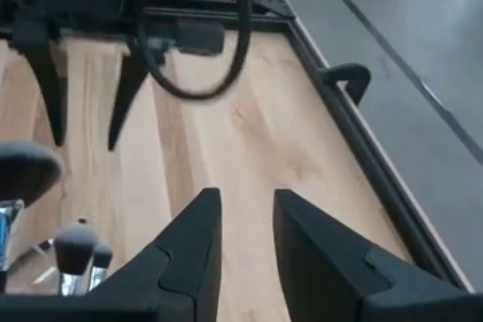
What's the brush seen at column 74, row 240's width? In cm, please. -> 2.0
the depth at the silver ferrule seen at column 8, row 208? In cm, please. -> 26.5
how long the brush seen at column 74, row 240 in real life
In cm, please. -> 3.8
Range to the brush seen at column 74, row 240? In cm, please. -> 24.8
